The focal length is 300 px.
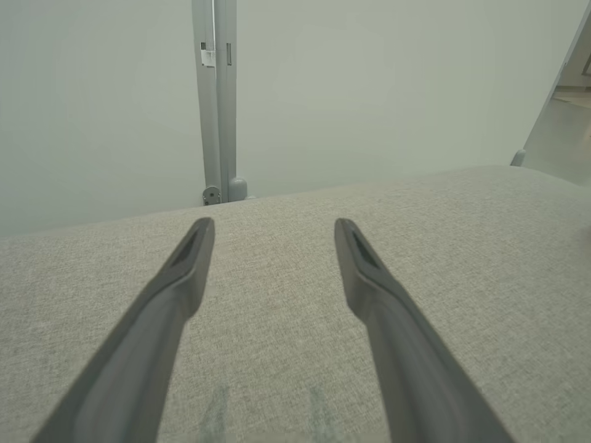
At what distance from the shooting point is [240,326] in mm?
187

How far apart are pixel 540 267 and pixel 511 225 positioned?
0.072m

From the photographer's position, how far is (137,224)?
0.280m

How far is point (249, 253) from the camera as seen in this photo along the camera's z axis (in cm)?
24.8

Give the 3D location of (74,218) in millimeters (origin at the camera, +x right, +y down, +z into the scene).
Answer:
(-418, -6, 527)

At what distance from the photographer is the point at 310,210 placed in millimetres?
325

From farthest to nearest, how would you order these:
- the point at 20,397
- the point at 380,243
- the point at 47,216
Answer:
the point at 47,216, the point at 380,243, the point at 20,397

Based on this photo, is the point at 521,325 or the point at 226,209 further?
the point at 226,209

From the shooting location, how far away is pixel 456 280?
0.797 ft

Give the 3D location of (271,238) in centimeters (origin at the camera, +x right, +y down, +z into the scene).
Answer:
(-2.1, 1.5, 27.0)

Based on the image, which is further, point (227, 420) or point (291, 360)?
point (291, 360)

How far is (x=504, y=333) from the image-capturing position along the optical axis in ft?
0.677

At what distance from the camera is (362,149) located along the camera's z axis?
746mm

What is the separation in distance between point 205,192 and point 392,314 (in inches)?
23.31

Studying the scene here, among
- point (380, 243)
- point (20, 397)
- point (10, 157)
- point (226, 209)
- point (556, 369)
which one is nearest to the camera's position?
point (20, 397)

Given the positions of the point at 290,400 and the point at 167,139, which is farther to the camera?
the point at 167,139

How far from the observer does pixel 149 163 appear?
53.8cm

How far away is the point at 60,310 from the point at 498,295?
30.7cm

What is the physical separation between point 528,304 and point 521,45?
84.2 cm

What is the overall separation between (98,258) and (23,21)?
0.400 metres

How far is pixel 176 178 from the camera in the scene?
0.576 meters

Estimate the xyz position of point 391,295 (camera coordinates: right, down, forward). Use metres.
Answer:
(0.024, 0.018, 0.077)

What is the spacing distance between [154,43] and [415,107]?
0.594 m
